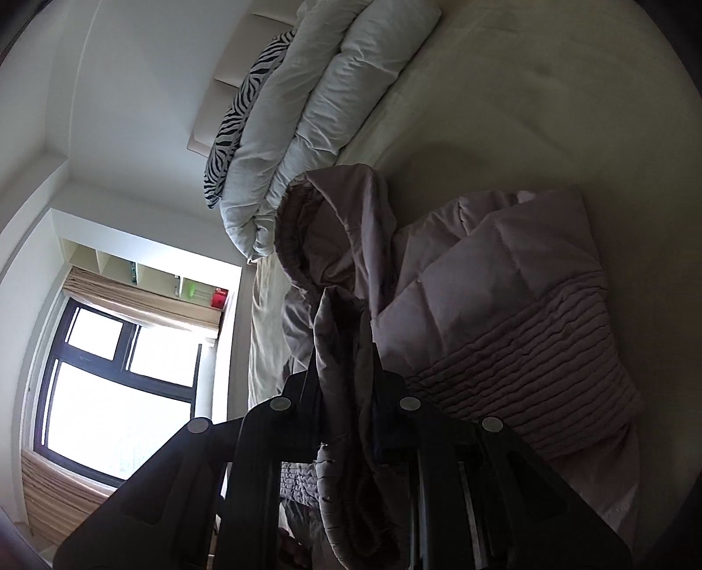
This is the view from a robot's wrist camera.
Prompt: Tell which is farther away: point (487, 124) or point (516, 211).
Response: Point (487, 124)

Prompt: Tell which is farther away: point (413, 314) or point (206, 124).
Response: Point (206, 124)

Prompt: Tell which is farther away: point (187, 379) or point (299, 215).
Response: Point (187, 379)

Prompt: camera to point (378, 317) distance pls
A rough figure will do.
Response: About 24 cm

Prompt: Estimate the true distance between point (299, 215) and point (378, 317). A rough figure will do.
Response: About 27 cm

